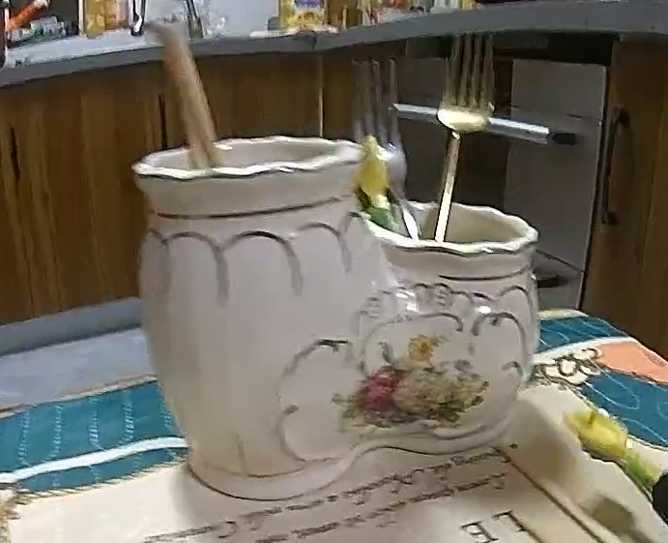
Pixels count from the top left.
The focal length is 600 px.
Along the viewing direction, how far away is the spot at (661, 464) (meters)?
~0.242 m

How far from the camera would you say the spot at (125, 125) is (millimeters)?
~1485 mm

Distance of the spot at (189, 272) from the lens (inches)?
~7.7 in

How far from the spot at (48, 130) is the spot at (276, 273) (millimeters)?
~1465 mm

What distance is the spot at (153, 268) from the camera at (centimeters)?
~20.8 cm

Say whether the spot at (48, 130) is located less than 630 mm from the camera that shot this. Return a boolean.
false

